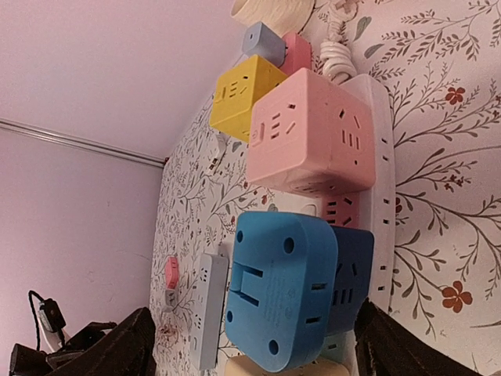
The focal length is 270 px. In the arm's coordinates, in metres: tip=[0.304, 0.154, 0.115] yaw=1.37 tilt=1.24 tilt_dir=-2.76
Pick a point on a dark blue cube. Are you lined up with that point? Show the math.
Dark blue cube: at (354, 274)
Spot straight below the gripper: (265, 323)
Gap right in the image ≈ 0.009 m
Gap up in the image ≈ 0.019 m
Image right, in the arm's axes = (cos(yaw), sin(yaw)) = (cos(1.37), sin(1.37)) = (0.199, 0.980)
Image up, in the arm's axes = (-sin(yaw), cos(yaw)) = (-0.980, 0.199)
Move = gap right × image right + gap up × image up = 0.009 × (0.199, 0.980) + 0.019 × (-0.980, 0.199) = (-0.017, 0.013) m
Goal = tip + move = (0.304, 0.154) + (-0.017, 0.013) = (0.287, 0.167) m
Length of the move = √((-0.017)² + 0.013²) = 0.021 m
Lined up (within 0.02 m)? 0.021 ≥ 0.02, so no
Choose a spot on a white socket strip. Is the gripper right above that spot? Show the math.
White socket strip: at (381, 149)
Spot straight below the gripper: (265, 323)
Gap right in the image ≈ 0.023 m
Gap up in the image ≈ 0.099 m
Image right, in the arm's axes = (cos(yaw), sin(yaw)) = (cos(1.37), sin(1.37)) = (0.199, 0.980)
Image up, in the arm's axes = (-sin(yaw), cos(yaw)) = (-0.980, 0.199)
Move = gap right × image right + gap up × image up = 0.023 × (0.199, 0.980) + 0.099 × (-0.980, 0.199) = (-0.092, 0.042) m
Goal = tip + move = (0.304, 0.154) + (-0.092, 0.042) = (0.212, 0.196) m
Length of the move = √((-0.092)² + 0.042²) = 0.101 m
Lined up (within 0.02 m)? 0.101 ≥ 0.02, so no
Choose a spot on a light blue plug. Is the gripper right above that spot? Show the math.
Light blue plug: at (282, 290)
Spot straight below the gripper: (265, 323)
Gap right in the image ≈ 0.013 m
Gap up in the image ≈ 0.012 m
Image right, in the arm's axes = (cos(yaw), sin(yaw)) = (cos(1.37), sin(1.37)) = (0.199, 0.980)
Image up, in the arm's axes = (-sin(yaw), cos(yaw)) = (-0.980, 0.199)
Move = gap right × image right + gap up × image up = 0.013 × (0.199, 0.980) + 0.012 × (-0.980, 0.199) = (-0.009, 0.015) m
Goal = tip + move = (0.304, 0.154) + (-0.009, 0.015) = (0.295, 0.169) m
Length of the move = √((-0.009)² + 0.015²) = 0.017 m
Lined up (within 0.02 m)? 0.017 < 0.02, so yes
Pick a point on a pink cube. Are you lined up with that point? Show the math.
Pink cube: at (309, 134)
Spot straight below the gripper: (265, 323)
Gap right in the image ≈ 0.021 m
Gap up in the image ≈ 0.084 m
Image right, in the arm's axes = (cos(yaw), sin(yaw)) = (cos(1.37), sin(1.37)) = (0.199, 0.980)
Image up, in the arm's axes = (-sin(yaw), cos(yaw)) = (-0.980, 0.199)
Move = gap right × image right + gap up × image up = 0.021 × (0.199, 0.980) + 0.084 × (-0.980, 0.199) = (-0.078, 0.037) m
Goal = tip + move = (0.304, 0.154) + (-0.078, 0.037) = (0.226, 0.191) m
Length of the move = √((-0.078)² + 0.037²) = 0.086 m
Lined up (within 0.02 m)? 0.086 ≥ 0.02, so no
